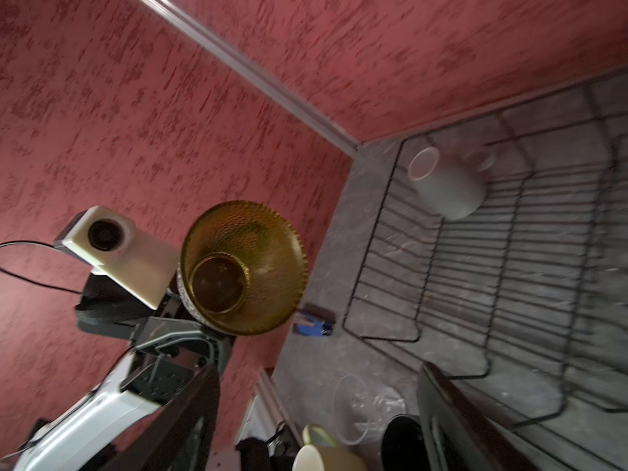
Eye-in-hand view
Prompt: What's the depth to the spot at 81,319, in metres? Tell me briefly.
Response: In camera coordinates, the spot at 81,319 has a depth of 0.260 m.

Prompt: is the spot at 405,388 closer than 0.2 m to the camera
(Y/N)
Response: N

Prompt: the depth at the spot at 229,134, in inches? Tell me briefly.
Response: The spot at 229,134 appears at a camera distance of 28.2 in.

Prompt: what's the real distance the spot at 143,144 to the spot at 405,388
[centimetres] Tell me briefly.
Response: The Euclidean distance from the spot at 143,144 to the spot at 405,388 measures 73.4 cm.

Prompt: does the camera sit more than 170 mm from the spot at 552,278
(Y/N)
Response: Y

